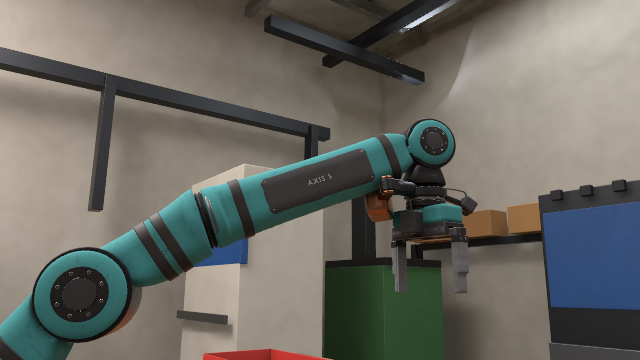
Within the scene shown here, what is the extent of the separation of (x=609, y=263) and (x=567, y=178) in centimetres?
189.0

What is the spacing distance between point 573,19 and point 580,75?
0.65m

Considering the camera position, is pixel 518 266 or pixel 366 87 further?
pixel 366 87

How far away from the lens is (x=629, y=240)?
3265mm

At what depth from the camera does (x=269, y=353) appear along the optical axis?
1601 millimetres

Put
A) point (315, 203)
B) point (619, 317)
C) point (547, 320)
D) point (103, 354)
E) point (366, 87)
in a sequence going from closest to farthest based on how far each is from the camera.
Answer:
1. point (315, 203)
2. point (619, 317)
3. point (103, 354)
4. point (547, 320)
5. point (366, 87)

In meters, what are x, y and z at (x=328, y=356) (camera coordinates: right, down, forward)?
(0.091, 1.880, 5.226)

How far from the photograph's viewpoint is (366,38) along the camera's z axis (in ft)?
19.61

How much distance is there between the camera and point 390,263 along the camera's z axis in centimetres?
477.3

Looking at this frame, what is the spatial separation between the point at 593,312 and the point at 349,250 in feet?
11.84

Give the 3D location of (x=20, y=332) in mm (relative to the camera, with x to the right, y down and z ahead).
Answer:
(-373, 190, 610)

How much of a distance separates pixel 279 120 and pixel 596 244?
363.2 centimetres

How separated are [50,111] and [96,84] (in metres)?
0.55

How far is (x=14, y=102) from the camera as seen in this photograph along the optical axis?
4608 mm

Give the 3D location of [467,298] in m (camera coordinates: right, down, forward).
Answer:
(1.753, 1.408, 5.831)

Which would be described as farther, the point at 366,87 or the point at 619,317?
the point at 366,87

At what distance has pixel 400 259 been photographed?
82.1cm

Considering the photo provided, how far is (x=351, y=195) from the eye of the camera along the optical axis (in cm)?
75.8

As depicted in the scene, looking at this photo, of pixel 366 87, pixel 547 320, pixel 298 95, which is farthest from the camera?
pixel 366 87

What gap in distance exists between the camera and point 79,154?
486.6 cm

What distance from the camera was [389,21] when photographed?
5670 mm

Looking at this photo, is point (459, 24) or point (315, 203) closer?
point (315, 203)

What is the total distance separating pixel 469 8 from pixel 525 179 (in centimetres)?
246.3
